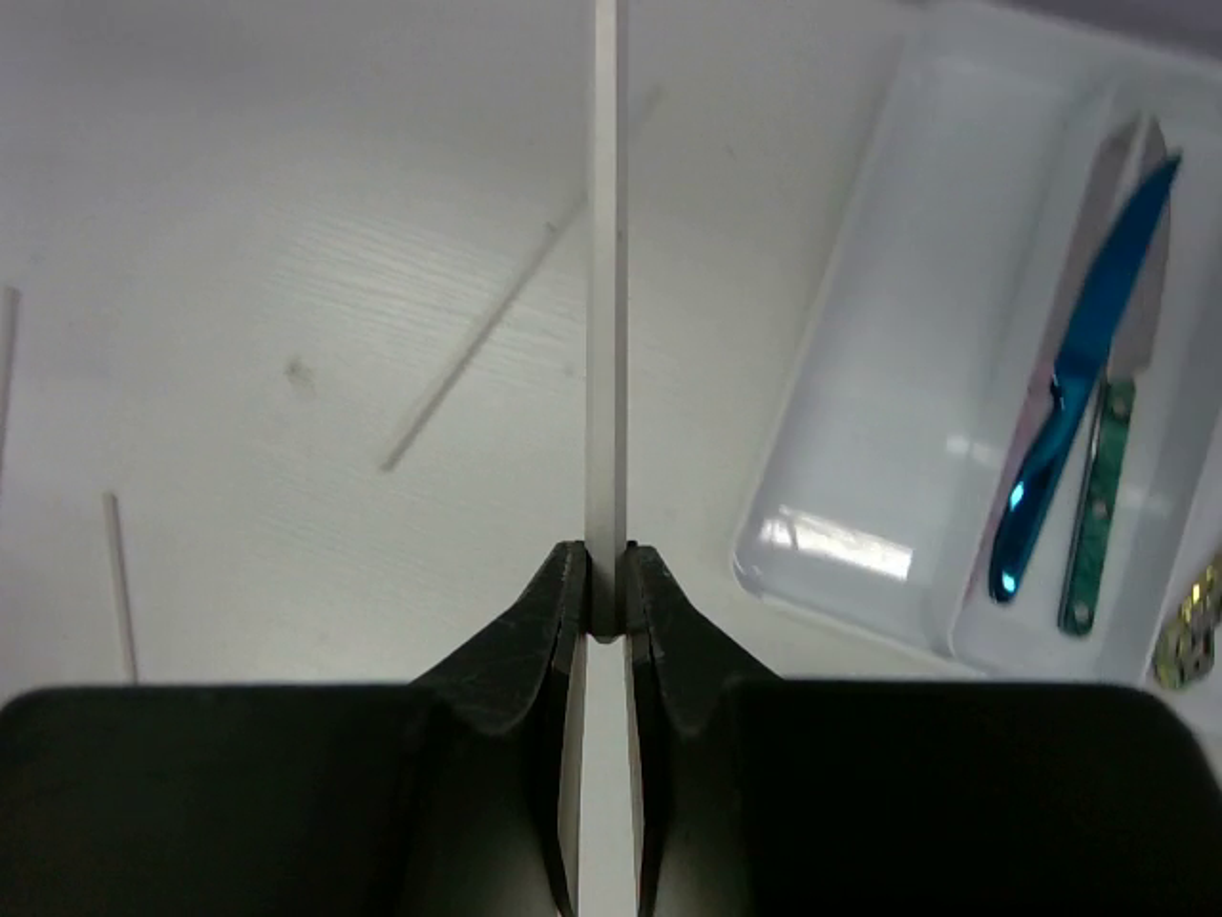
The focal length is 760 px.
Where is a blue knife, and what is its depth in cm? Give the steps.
Pixel: (1079, 363)
Endpoints: (993, 595), (1151, 171)
Size in pixels = √((1151 − 993)² + (595 − 171)²) = 452 px
Actual size ≈ 20.1 cm
Depth = focal length × actual size / size in pixels = 760 × 20.1 / 452 = 33.8 cm
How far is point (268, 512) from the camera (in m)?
0.383
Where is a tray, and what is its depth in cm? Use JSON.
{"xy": [869, 363], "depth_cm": 34.9}
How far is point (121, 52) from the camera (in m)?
0.399
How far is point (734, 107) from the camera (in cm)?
36.1
